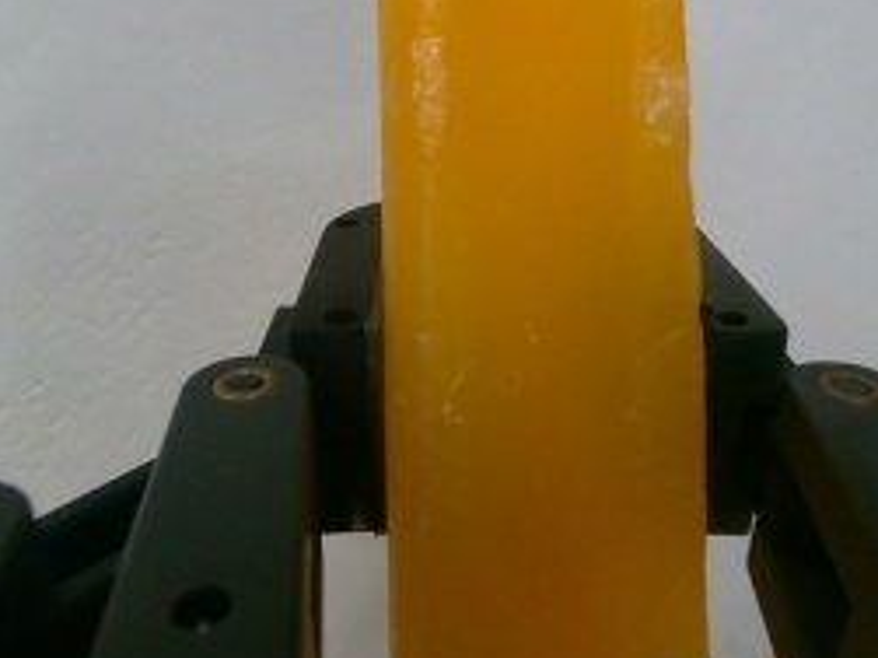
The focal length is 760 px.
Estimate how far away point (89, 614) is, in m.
0.065
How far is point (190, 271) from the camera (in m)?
0.176
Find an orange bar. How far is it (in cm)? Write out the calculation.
Position in the image: (540, 243)
Endpoints: (386, 289), (697, 282)
Size in pixels = sqrt((697 - 386)^2 + (289 - 282)^2) = 311 px
True size ≈ 3.3 cm
Distance from the camera = focal length * true size / size in pixels = 760 * 3.3 / 311 = 8.1 cm
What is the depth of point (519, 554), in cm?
7.7
